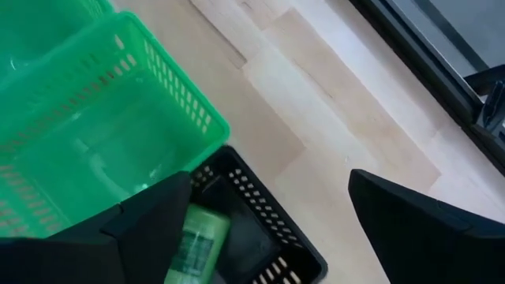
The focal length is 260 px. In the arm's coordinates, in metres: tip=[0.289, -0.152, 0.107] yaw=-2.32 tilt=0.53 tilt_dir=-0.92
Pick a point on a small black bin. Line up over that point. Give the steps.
Small black bin: at (260, 217)
Where the gripper would land: (256, 184)
Gap right in the image: about 0.009 m
Gap up in the image: about -0.027 m
Image right, in the arm's axes = (cos(yaw), sin(yaw)) = (cos(-2.32), sin(-2.32)) = (-0.681, -0.732)
Image up, in the arm's axes = (-sin(yaw), cos(yaw)) = (0.732, -0.681)
Move = gap right * image right + gap up * image up = 0.009 * (-0.681, -0.732) + (-0.027) * (0.732, -0.681) = (-0.026, 0.012) m
New position = tip + move = (0.289, -0.152) + (-0.026, 0.012) = (0.263, -0.140) m
Distance to move = sqrt((-0.026)^2 + 0.012^2) = 0.029 m
Already lined up (within 0.02 m)? 0.029 >= 0.02, so no
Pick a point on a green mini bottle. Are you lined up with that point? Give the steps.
Green mini bottle: at (193, 244)
Where the gripper would land: (256, 184)
Gap right in the image: about -0.043 m
Gap up in the image: about -0.044 m
Image right, in the arm's axes = (cos(yaw), sin(yaw)) = (cos(-2.32), sin(-2.32)) = (-0.681, -0.732)
Image up, in the arm's axes = (-sin(yaw), cos(yaw)) = (0.732, -0.681)
Move = gap right * image right + gap up * image up = -0.043 * (-0.681, -0.732) + (-0.044) * (0.732, -0.681) = (-0.003, 0.061) m
New position = tip + move = (0.289, -0.152) + (-0.003, 0.061) = (0.286, -0.091) m
Distance to move = sqrt((-0.003)^2 + 0.061^2) = 0.061 m
Lined up (within 0.02 m)? 0.061 >= 0.02, so no
